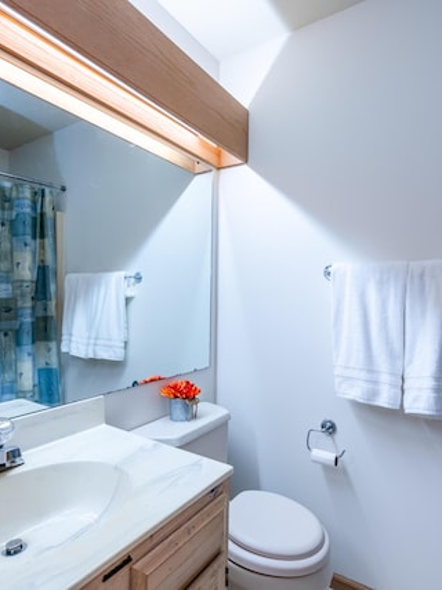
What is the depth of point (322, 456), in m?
1.478
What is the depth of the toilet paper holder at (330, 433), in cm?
154.6
